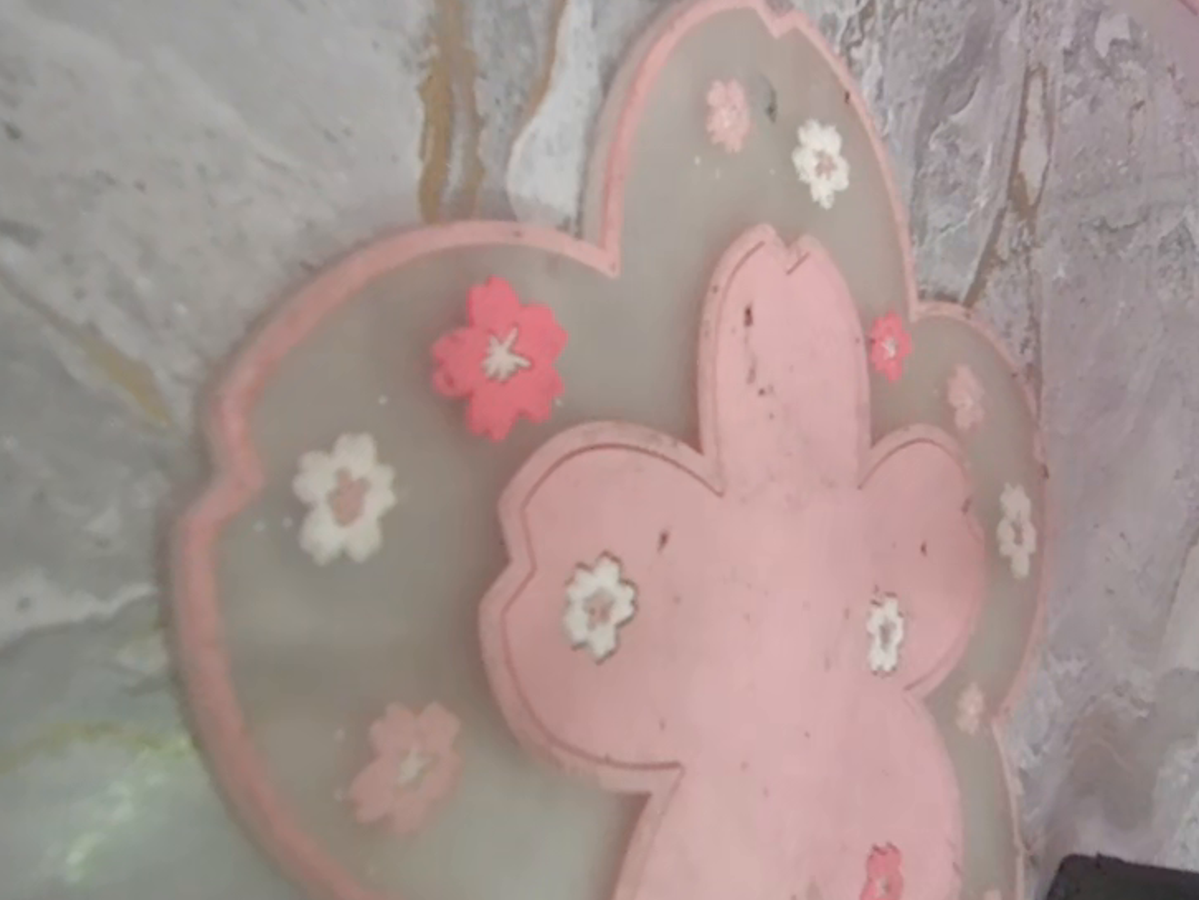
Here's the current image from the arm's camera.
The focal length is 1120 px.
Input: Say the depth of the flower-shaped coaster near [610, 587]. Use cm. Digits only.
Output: 12.2
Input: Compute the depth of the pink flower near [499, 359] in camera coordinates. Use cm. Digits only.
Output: 11.3
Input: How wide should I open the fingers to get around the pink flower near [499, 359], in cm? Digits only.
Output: 1.4
